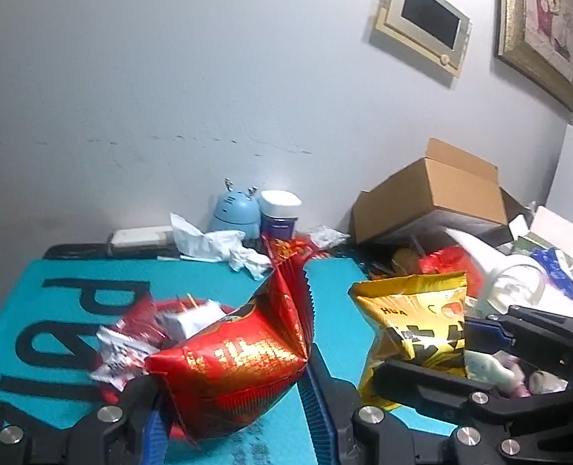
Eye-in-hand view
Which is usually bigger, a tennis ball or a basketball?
A basketball

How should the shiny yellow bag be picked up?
Gently, without crushing or tearing it.

Work out how far the yellow bag at (415,326) is from the camera's viewpoint. Answer in centimeters.
14.1 centimeters.

How much is the distance from the open cardboard box at (431,194) to the puffy red snack bag at (233,365) in centimeters?
49.4 centimeters.

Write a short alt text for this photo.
Shiny packets and other clutter on and around a teal surface, seen past black gripper parts.

Give me the depth of the puffy red snack bag at (233,365). Answer in centimeters.
8.5 centimeters.

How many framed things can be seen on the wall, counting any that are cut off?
There are two framed things on the wall.

how far away is the open cardboard box at (431,194) from the camera in this shot
Answer in centimeters.
50.1 centimeters.

